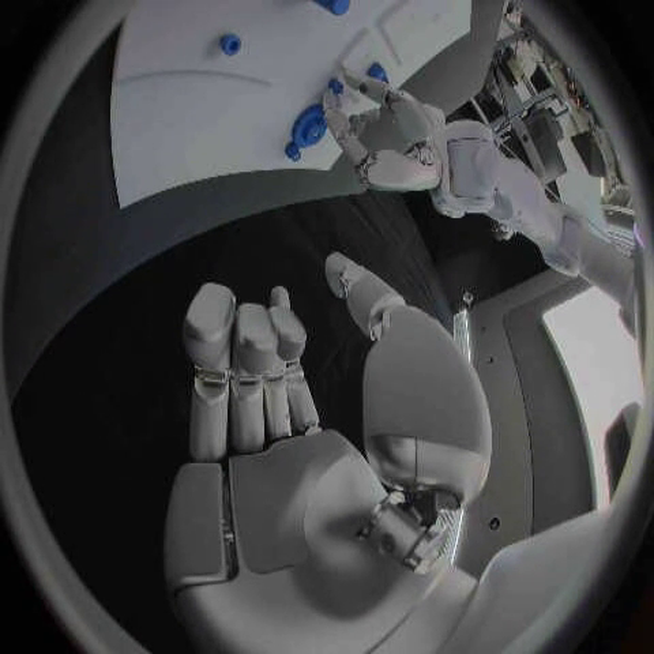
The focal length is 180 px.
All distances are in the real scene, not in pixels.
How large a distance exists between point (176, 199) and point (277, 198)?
0.708ft

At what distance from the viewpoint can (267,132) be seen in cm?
17.6

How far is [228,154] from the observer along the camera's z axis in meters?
0.166

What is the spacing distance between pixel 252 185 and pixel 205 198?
0.085 meters

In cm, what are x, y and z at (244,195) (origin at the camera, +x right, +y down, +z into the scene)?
(-12.8, -17.3, 25.9)

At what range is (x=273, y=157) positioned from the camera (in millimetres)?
223

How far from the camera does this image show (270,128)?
0.568 ft

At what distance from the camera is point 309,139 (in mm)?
207

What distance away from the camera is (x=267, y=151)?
20.6 centimetres

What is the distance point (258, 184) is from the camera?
0.260m

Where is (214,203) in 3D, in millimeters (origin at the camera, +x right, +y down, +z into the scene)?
(-160, -145, 221)

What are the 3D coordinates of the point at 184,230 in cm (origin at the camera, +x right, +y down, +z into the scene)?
(-20.2, -11.2, 21.0)

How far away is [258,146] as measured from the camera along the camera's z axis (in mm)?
187

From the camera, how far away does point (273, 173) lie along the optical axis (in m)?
0.264
